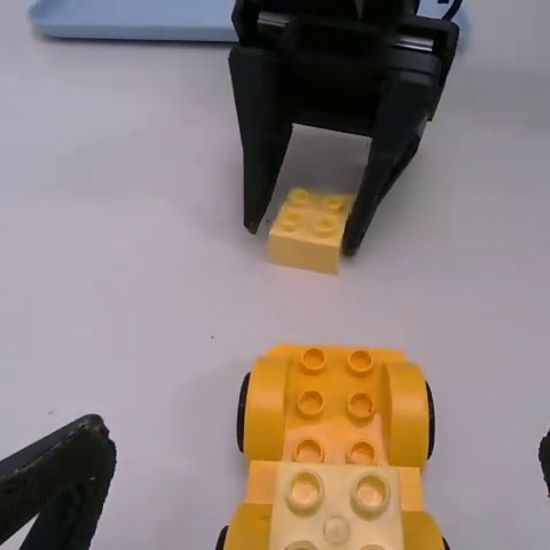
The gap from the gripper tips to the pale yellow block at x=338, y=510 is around 27 millimetres.
